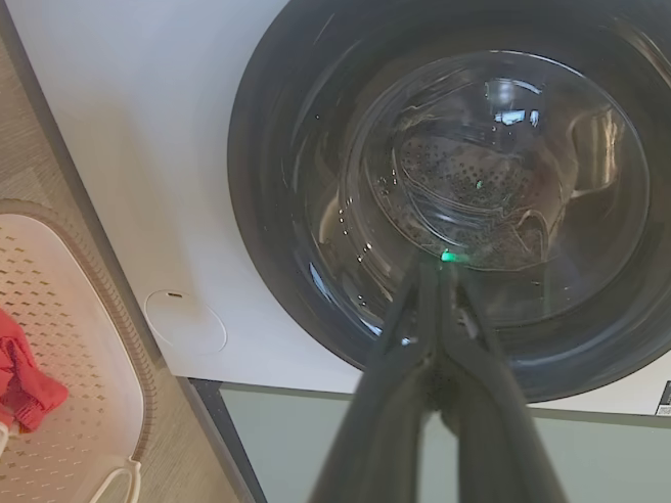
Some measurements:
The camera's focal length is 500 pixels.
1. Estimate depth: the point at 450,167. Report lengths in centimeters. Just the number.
47.3
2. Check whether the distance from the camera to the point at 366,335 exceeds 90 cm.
No
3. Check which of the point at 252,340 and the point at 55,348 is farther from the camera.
point at 252,340
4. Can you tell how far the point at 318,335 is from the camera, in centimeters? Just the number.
57.0
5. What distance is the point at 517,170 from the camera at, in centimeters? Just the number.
44.9
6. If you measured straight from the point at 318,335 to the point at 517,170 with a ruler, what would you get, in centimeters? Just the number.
27.9
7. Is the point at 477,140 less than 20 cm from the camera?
No
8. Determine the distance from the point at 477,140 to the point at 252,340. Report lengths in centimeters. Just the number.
39.7
